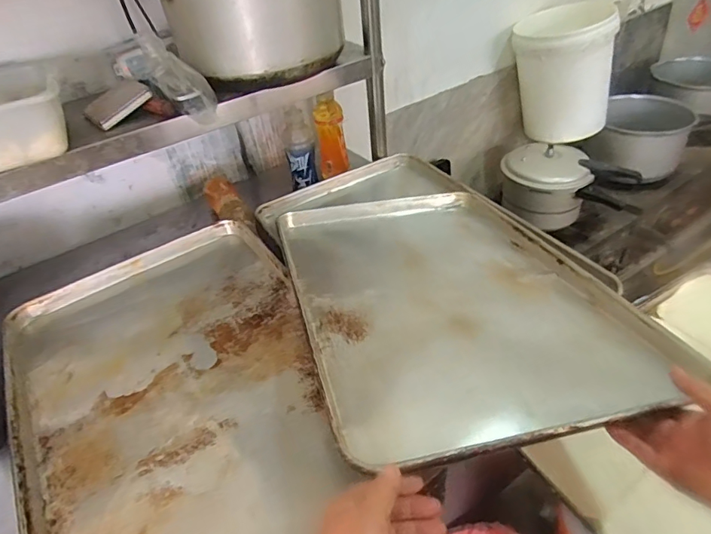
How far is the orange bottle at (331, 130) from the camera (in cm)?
114.0
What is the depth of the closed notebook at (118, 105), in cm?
83.5
